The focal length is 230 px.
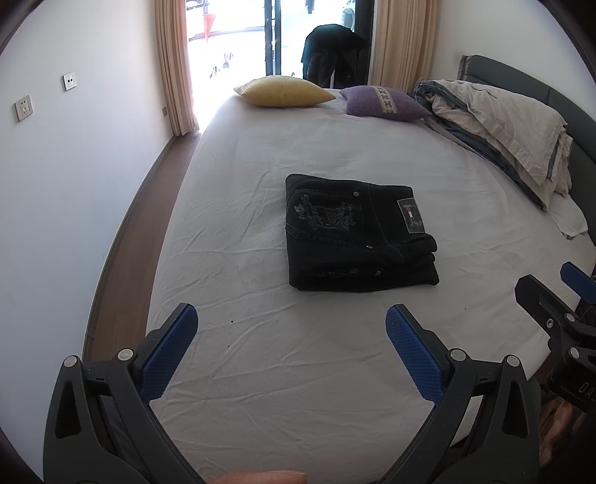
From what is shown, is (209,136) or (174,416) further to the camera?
(209,136)

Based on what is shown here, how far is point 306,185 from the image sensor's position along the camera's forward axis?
1.565 ft

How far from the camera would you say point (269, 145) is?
2.199ft

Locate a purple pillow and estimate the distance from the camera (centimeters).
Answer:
[383, 102], 88.7 centimeters

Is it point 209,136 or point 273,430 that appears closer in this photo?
point 273,430

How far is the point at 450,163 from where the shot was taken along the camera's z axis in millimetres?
663

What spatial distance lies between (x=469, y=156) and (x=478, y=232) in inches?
23.19

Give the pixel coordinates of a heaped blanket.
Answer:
(499, 123)

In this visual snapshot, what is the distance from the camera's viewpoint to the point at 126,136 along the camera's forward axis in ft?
4.227

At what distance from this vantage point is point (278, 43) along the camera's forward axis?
184.4 centimetres

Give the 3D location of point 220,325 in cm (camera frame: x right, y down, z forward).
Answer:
(-10.7, 13.2, 32.1)

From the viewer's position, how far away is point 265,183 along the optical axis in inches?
21.45

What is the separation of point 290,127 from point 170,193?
51.23 inches

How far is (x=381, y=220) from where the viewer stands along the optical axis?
43.9 cm

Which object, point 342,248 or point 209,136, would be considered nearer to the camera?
point 342,248

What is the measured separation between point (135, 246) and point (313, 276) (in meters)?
1.436

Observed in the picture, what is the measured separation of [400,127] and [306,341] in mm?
972

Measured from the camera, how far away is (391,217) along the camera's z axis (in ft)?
1.446

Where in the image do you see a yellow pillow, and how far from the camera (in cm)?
(282,91), 87.7 cm

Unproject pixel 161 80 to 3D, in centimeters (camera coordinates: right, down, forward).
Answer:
(-131.2, -160.9, 164.5)

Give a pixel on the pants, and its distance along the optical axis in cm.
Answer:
[357, 231], 41.6 cm
